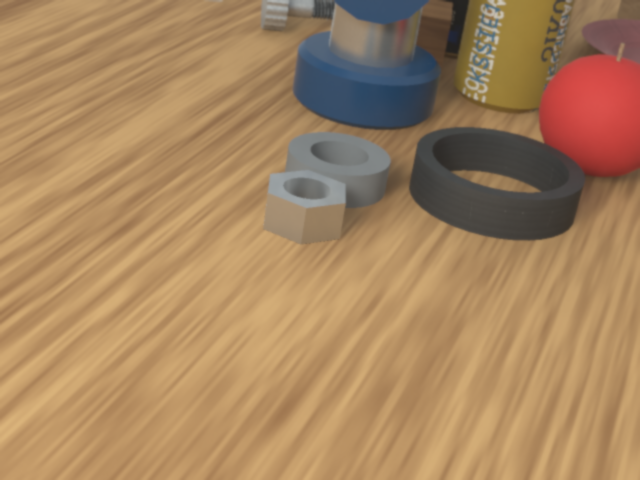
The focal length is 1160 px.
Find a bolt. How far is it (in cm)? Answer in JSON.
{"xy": [293, 8], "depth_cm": 84.8}
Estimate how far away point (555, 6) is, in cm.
73.8
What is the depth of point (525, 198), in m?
0.597
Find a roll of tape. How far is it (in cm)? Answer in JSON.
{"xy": [345, 152], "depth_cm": 64.4}
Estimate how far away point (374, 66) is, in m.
0.711
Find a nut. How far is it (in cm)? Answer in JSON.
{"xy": [302, 213], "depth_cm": 56.2}
